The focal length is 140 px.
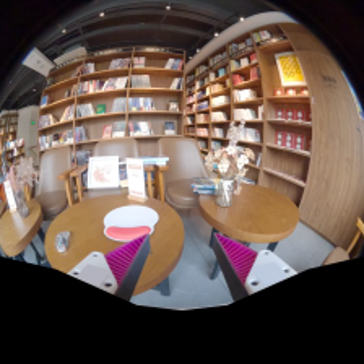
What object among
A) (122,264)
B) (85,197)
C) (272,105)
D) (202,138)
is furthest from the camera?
(202,138)

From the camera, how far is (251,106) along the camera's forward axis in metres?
2.134

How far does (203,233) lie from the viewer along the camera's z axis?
1276 millimetres

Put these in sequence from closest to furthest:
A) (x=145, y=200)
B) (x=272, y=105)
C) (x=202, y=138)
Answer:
(x=145, y=200)
(x=272, y=105)
(x=202, y=138)

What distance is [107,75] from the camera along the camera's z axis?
154.5 cm

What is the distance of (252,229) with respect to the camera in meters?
0.499

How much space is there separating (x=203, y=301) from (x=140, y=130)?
7.144 feet

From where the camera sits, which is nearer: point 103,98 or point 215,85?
point 103,98

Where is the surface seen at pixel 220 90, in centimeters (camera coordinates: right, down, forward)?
(83.1, -199.3, 256.0)

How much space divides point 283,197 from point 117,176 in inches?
51.73

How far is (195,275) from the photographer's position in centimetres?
81.4

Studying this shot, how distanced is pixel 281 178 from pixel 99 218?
215.2 cm

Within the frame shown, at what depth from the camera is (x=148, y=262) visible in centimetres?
35.0

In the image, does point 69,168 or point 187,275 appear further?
point 69,168

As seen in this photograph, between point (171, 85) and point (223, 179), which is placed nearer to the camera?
point (223, 179)

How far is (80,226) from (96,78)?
238.8 cm

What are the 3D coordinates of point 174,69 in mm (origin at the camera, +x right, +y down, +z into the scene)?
(-121, -1834, 1773)

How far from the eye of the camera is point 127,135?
1993 millimetres

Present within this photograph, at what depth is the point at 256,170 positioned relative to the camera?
236.9cm

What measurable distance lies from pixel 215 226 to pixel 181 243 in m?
0.205

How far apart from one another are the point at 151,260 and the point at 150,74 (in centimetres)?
254.4

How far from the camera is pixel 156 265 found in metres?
0.341

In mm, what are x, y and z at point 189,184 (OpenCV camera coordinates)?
(65, 27, 1279)
